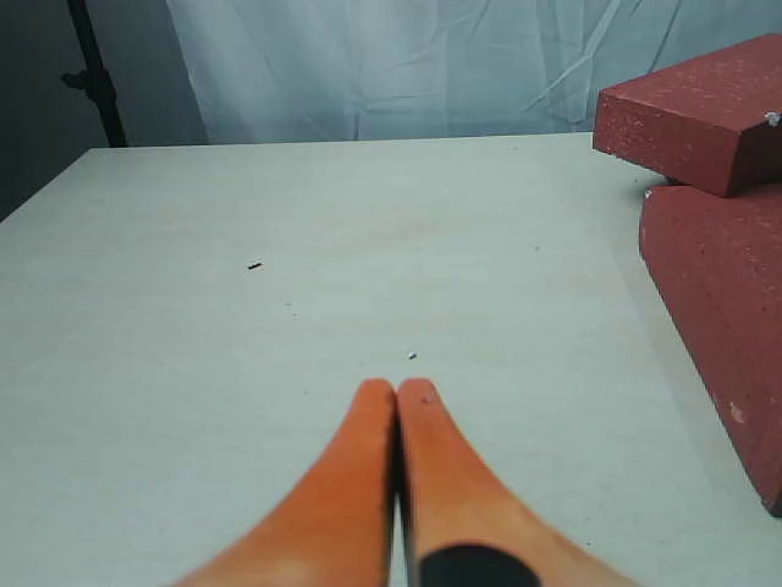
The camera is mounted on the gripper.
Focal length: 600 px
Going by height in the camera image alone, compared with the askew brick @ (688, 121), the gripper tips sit lower.
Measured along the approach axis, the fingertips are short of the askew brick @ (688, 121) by 337 millimetres.
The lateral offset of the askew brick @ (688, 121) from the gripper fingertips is 210 millimetres to the right.
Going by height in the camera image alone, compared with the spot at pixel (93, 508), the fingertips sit higher.
